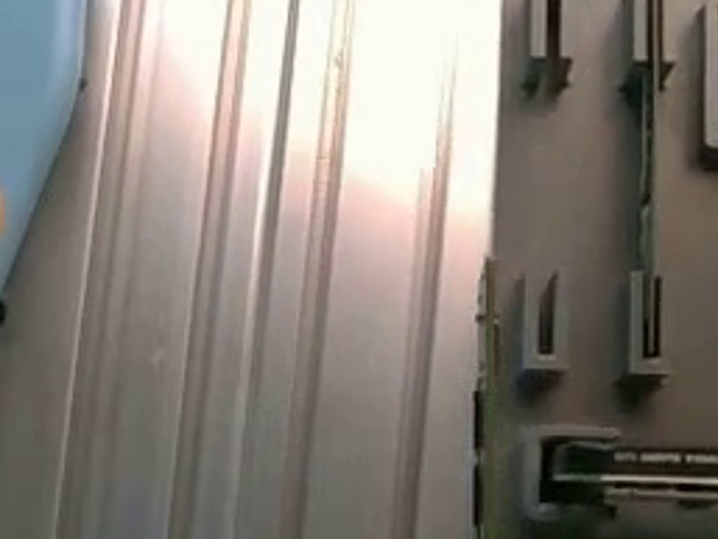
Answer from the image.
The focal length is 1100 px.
[INFO] depth to the point at (244, 397): 39.9 cm.
[INFO] the point at (515, 520) observed depth: 37.5 cm.
[INFO] the point at (381, 93) distance from lens: 42.4 cm.
